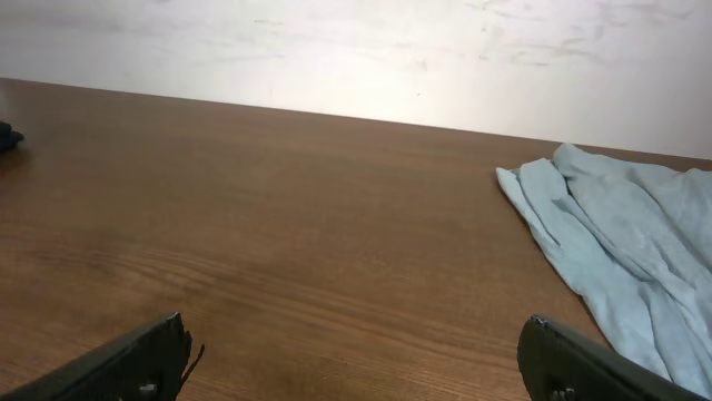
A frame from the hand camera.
In the left-right direction, how far is the fabric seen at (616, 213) from the fingers? [m] Return JSON. Positive means right.
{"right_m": 0.279}

how far do the fingers have to go forward to get to the fabric
[m] Return JSON.
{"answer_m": 0.271}

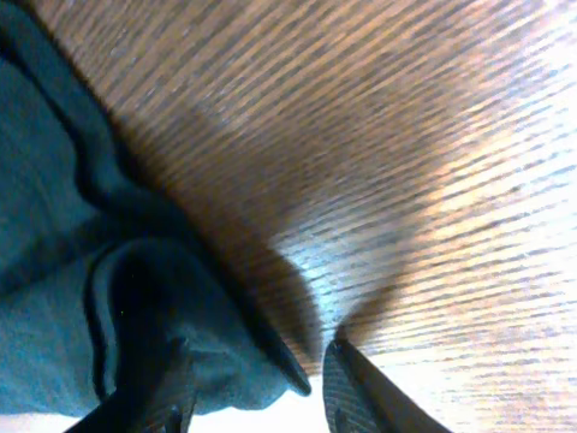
In the left-right direction, how far is the navy garment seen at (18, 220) from the fingers? [m] Return JSON. Use signs: + is right.
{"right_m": -0.067}

how far do the fingers have to go forward to get to the navy garment
[m] Return JSON.
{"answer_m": 0.026}

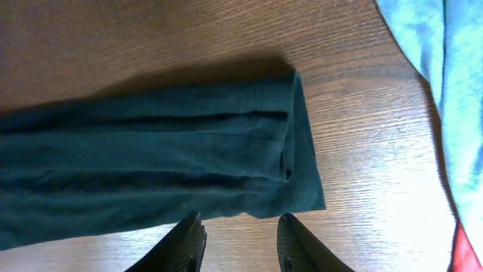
In the left-right direction, how far is the dark fabric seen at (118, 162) from the fingers? [m] Return JSON. Positive means right.
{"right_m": -0.106}

how far do the fingers have to go forward to get to the dark fabric
[m] Return JSON.
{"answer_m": 0.110}

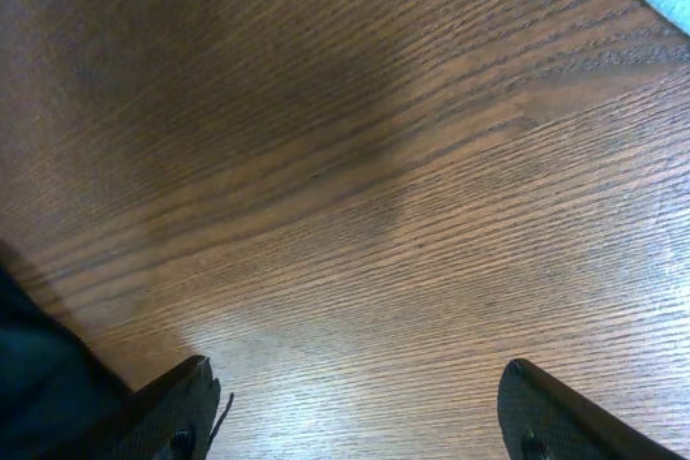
In the left-right direction, how far is the dark fabric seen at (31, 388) from the fingers? [m] Return JSON. Positive means right.
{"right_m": -0.174}

how far do the fingers have to go forward to get to the dark fabric
[m] Return JSON.
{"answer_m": 0.094}

